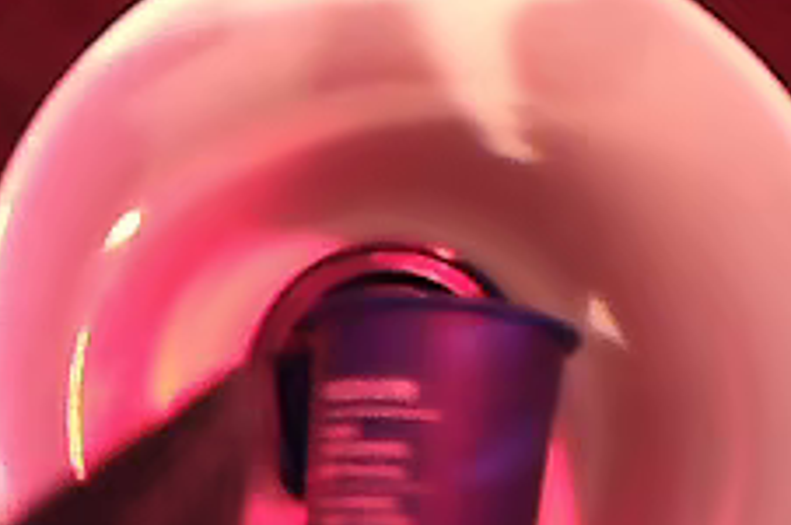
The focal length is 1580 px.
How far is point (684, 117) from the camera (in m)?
0.162
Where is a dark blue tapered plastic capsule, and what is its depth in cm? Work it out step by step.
Position in the image: (414, 470)
Edge pixels: (305, 462), (541, 486)
Size in pixels = √((541 − 305)² + (486 − 462)²) = 237 px
Real size ≈ 2.7 cm
Distance = focal length × real size / size in pixels = 1580 × 2.7 / 237 = 18.0 cm
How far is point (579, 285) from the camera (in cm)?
19.1
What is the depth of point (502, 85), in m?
0.173
